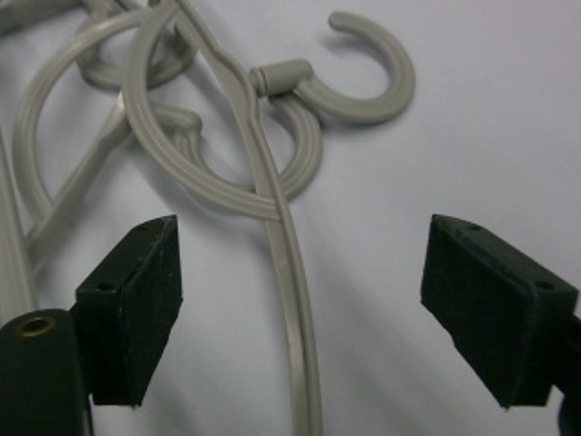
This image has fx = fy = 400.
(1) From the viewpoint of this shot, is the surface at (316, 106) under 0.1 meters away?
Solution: no
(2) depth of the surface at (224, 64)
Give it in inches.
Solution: about 7.3 inches
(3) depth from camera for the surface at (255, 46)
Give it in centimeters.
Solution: about 20.5 centimeters
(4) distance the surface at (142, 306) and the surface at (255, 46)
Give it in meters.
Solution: about 0.170 meters
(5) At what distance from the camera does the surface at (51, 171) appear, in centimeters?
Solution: about 17.1 centimeters
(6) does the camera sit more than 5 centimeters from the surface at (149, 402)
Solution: yes
